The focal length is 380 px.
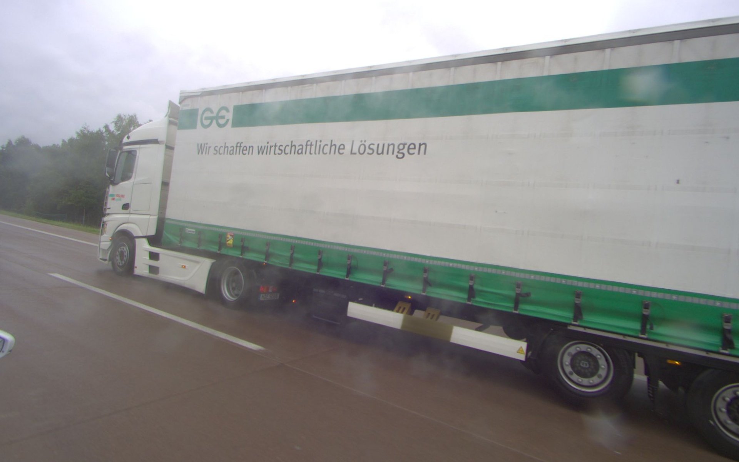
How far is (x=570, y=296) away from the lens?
167 inches

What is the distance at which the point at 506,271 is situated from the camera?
465cm

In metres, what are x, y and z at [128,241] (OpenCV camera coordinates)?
(-5.44, 0.00, 8.51)

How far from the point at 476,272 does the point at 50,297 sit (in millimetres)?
6595

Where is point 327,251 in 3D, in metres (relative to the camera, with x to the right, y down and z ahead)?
(-0.66, 0.15, 5.74)

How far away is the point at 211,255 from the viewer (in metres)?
7.04

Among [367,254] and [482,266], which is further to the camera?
[367,254]

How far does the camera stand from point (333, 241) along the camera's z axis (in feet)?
18.8

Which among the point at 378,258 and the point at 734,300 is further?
the point at 378,258

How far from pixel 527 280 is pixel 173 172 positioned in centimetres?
712

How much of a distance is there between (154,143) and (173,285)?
313 centimetres

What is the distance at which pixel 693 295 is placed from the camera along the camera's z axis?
365cm

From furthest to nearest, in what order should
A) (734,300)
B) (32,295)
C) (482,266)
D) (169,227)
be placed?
(169,227), (32,295), (482,266), (734,300)

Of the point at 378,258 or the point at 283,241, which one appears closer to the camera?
the point at 378,258

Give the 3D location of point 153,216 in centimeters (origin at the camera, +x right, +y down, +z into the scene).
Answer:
(-465, -51, 811)

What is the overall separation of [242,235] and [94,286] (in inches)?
125

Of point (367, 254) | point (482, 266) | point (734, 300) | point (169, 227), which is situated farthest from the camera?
point (169, 227)

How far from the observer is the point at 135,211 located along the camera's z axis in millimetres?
8501

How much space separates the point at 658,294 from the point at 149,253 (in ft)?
28.3

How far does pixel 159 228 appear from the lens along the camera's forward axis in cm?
799

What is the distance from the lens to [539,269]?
447 cm

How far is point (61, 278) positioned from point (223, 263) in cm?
347

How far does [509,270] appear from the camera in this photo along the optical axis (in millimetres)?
4651
